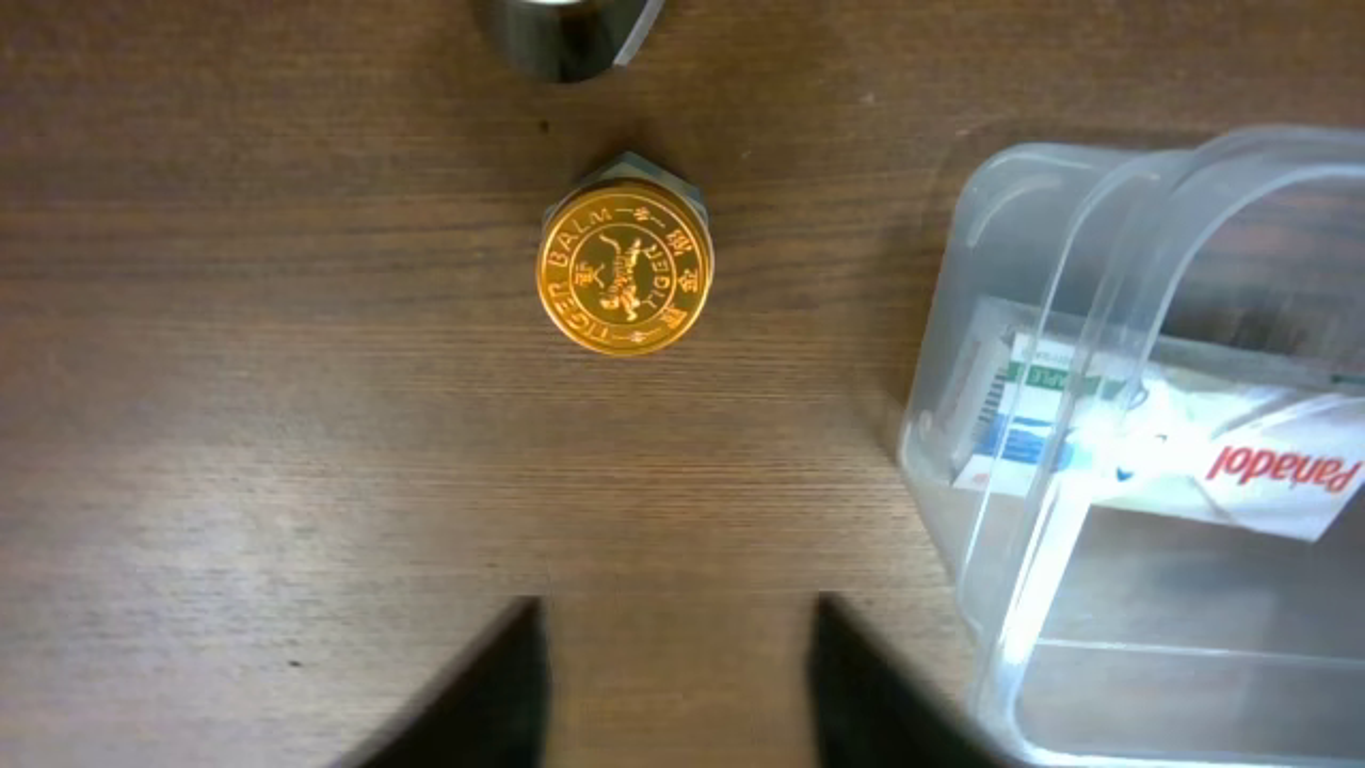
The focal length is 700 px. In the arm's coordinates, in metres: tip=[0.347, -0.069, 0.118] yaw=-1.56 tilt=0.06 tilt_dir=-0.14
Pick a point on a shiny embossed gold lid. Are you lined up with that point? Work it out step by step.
Shiny embossed gold lid: pixel (623, 265)
Going straight down, the gripper lands at: (678, 336)
Offset right in the picture ≈ -0.012 m
Offset up in the picture ≈ 0.033 m
Picture right, in the arm's axes = (cos(yaw), sin(yaw)) = (cos(-1.56), sin(-1.56)) = (0.011, -1.000)
Picture up, in the arm's axes = (-sin(yaw), cos(yaw)) = (1.000, 0.011)
Move = offset right × picture right + offset up × picture up = -0.012 × (0.011, -1.000) + 0.033 × (1.000, 0.011) = (0.033, 0.012) m
Goal = tip + move = (0.347, -0.069) + (0.033, 0.012) = (0.380, -0.057) m
Length of the move = √(0.033² + 0.012²) = 0.035 m
Lined up (within 0.02 m)? 0.035 ≥ 0.02, so no
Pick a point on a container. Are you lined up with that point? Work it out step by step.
Container: pixel (1144, 338)
Going straight down, the gripper lands at: (678, 336)
Offset right in the picture ≈ 0.077 m
Offset up in the picture ≈ 0.032 m
Picture right, in the arm's axes = (cos(yaw), sin(yaw)) = (cos(-1.56), sin(-1.56)) = (0.011, -1.000)
Picture up, in the arm's axes = (-sin(yaw), cos(yaw)) = (1.000, 0.011)
Move = offset right × picture right + offset up × picture up = 0.077 × (0.011, -1.000) + 0.032 × (1.000, 0.011) = (0.033, -0.077) m
Goal = tip + move = (0.347, -0.069) + (0.033, -0.077) = (0.380, -0.146) m
Length of the move = √(0.033² + (-0.077)²) = 0.084 m
Lined up (within 0.02 m)? 0.084 ≥ 0.02, so no
